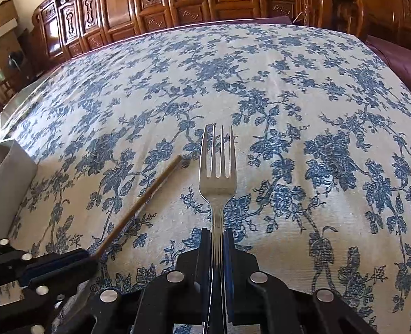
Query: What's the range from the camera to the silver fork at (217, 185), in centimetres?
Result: 14.6
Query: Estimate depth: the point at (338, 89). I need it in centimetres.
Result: 22.1
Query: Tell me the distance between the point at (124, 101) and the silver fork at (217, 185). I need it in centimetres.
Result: 20.5
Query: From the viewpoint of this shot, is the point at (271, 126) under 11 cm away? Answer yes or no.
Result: no
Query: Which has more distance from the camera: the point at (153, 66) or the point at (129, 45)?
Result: point at (129, 45)
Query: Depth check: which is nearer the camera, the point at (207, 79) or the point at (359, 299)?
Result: point at (359, 299)
